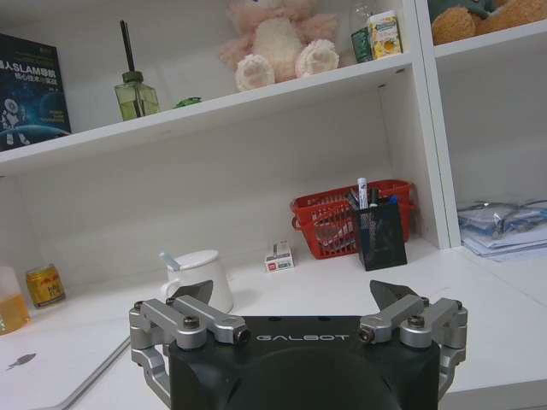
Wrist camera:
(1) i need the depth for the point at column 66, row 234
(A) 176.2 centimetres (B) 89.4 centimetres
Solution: (B) 89.4 centimetres
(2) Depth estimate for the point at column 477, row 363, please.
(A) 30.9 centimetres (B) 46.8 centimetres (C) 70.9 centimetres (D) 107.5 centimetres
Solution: (A) 30.9 centimetres
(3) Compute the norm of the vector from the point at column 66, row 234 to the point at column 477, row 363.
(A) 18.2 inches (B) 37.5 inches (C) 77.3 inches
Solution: (B) 37.5 inches
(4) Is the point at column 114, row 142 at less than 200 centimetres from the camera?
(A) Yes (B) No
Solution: (A) Yes
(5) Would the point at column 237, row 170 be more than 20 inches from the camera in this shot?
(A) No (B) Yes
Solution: (B) Yes
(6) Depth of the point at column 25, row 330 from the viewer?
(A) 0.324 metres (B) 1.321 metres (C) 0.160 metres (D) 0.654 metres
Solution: (D) 0.654 metres
